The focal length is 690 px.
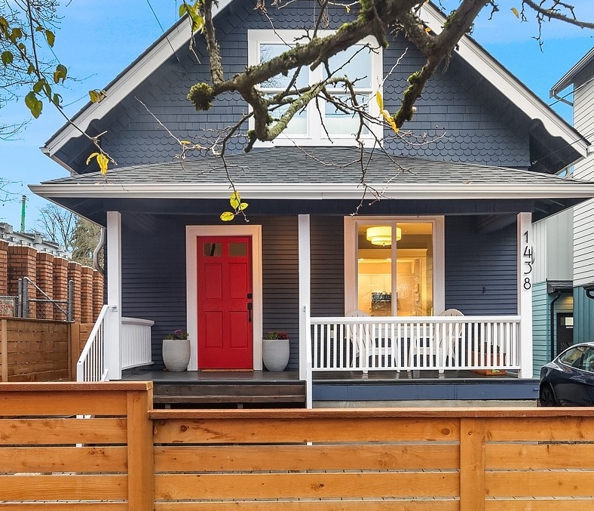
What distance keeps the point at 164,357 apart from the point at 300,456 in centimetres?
685

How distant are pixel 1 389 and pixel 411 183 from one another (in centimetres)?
625

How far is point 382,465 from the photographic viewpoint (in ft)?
12.4

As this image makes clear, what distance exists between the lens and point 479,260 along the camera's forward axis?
11.3 meters

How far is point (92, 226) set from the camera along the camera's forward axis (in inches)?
1376

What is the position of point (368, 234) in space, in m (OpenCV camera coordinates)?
(1.18, -0.35, 11.18)

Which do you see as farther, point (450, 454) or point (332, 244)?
point (332, 244)

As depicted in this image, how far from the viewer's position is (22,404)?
3886 mm

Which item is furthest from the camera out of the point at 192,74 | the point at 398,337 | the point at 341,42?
the point at 192,74

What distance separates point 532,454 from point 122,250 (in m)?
8.78

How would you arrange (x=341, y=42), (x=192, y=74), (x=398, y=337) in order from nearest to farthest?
(x=341, y=42) < (x=398, y=337) < (x=192, y=74)

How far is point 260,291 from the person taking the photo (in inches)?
440

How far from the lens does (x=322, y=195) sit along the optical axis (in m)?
9.03

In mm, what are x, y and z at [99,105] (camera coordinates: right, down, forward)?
(-2928, -2250, 10455)

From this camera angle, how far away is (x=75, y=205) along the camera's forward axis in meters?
10.1

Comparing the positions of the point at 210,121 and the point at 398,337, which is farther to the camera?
the point at 210,121

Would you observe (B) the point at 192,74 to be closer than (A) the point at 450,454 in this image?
No

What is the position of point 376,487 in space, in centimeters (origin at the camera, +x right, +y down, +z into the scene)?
(44, 125, 378)

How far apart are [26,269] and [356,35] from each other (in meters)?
13.2

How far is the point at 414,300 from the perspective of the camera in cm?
1124

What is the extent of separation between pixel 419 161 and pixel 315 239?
2.10 metres

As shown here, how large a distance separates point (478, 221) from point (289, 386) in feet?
14.1

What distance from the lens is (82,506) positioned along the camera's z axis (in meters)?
3.84
